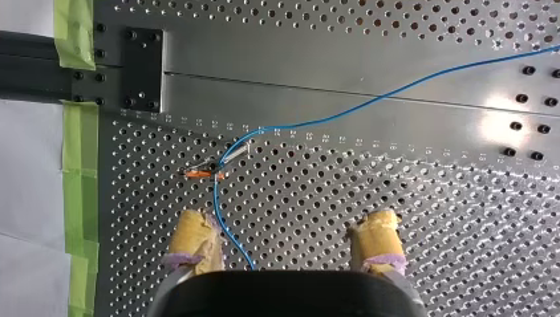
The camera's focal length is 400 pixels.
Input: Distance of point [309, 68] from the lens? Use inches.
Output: About 18.5 in
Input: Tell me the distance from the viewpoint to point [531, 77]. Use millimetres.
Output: About 436 mm
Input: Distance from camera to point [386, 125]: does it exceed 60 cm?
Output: No
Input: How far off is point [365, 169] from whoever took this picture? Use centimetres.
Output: About 48.1 cm
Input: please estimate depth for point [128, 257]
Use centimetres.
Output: About 55.1 cm
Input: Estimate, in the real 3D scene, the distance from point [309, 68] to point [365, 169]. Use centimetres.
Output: About 13.7 cm
